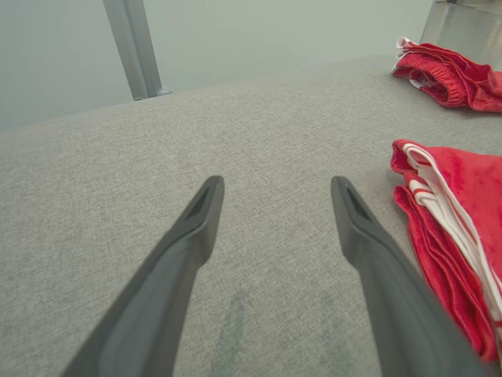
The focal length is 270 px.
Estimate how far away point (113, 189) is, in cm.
20.2
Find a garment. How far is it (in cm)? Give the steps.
Location: (460, 82)
Endpoints: (459, 106), (476, 64)
Size in pixels = √((476 − 459)² + (106 − 64)²) = 45 px
True size ≈ 5.2 cm
Depth = focal length × true size / size in pixels = 270 × 5.2 / 45 = 31.2 cm
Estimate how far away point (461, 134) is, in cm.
29.1
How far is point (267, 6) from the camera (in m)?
0.671
